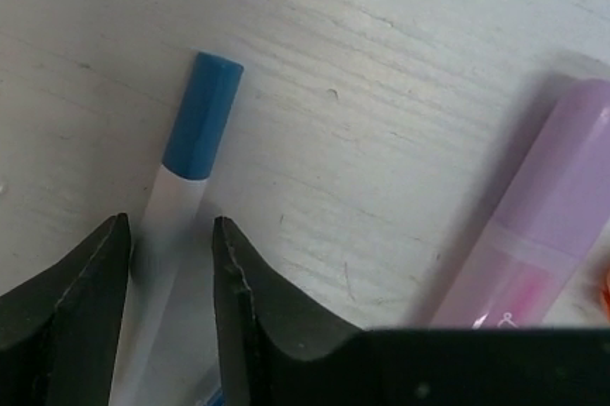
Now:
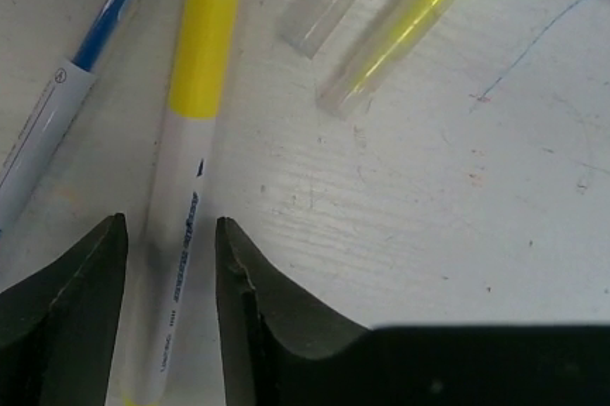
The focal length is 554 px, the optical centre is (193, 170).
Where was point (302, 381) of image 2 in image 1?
on the gripper
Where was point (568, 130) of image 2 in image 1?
out of view
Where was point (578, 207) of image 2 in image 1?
out of view
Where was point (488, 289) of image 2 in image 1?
out of view
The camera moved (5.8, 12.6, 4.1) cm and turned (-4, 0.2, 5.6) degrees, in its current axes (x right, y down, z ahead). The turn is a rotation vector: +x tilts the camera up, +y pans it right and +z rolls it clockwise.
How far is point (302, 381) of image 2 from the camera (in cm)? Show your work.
Match in image 1: it moves with the camera, so can't triangulate
Depth by eye ≈ 4.5 cm
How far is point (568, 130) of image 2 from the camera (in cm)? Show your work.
Match in image 1: out of view, so can't triangulate
Depth by eye ≈ 14.8 cm
